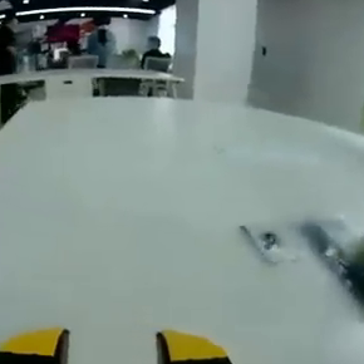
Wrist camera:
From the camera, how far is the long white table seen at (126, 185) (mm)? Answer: ~331 mm
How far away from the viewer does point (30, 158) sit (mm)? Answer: ~375 mm
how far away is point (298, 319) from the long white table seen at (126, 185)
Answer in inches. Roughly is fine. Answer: ~10 in
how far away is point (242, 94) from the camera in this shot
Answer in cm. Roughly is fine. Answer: ~285 cm
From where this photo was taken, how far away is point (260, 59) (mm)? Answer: ~3267 mm
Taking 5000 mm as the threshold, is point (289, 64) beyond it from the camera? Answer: Nope
